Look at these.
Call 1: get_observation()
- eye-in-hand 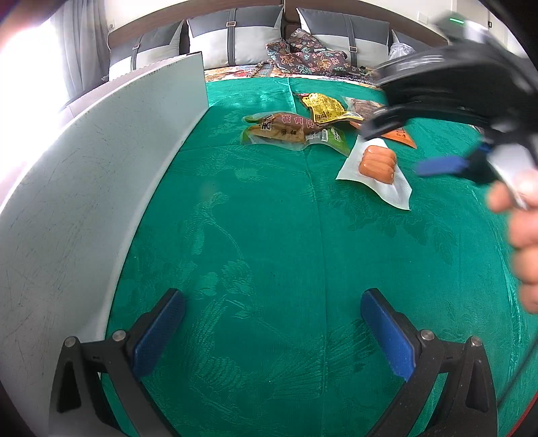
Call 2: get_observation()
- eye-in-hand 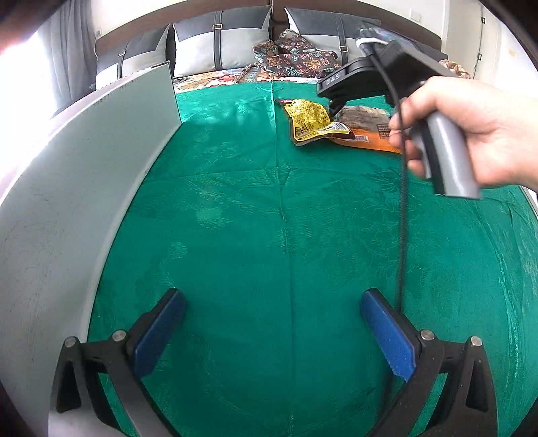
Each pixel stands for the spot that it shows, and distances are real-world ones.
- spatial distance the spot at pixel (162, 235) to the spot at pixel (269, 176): 10.3 cm
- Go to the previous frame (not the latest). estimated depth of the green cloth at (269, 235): 13.3 cm
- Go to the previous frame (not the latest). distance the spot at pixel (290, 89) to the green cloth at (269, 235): 32.8 cm
